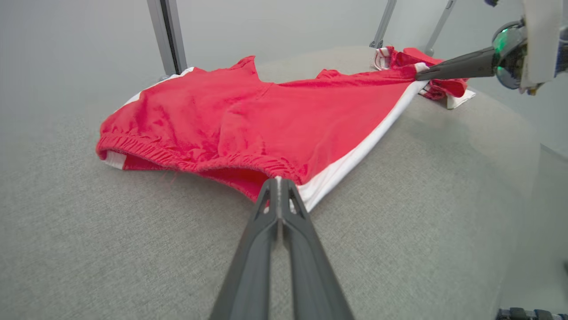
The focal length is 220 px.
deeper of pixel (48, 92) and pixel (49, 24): Pixel (48, 92)
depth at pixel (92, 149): 0.224 m
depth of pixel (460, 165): 0.276 m
